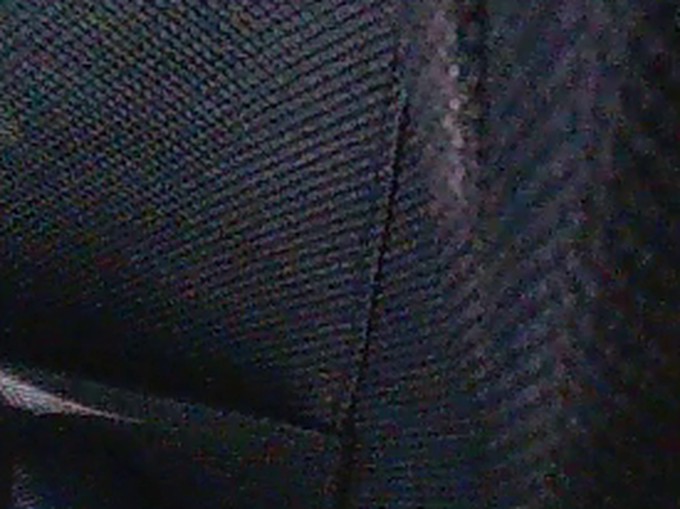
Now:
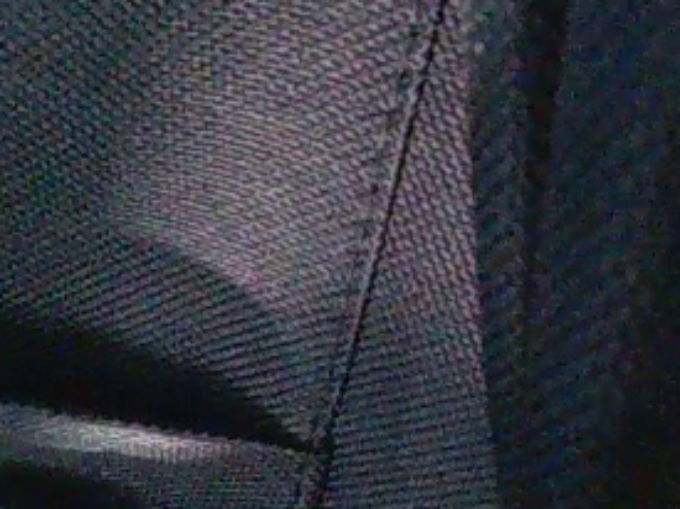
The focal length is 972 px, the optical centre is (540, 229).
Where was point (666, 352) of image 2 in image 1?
moved
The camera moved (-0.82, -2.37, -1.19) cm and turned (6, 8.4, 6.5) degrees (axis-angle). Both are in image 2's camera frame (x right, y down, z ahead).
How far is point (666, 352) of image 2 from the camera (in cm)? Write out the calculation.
Match in image 1: it moved, so can't triangulate
Depth ≈ 5.5 cm
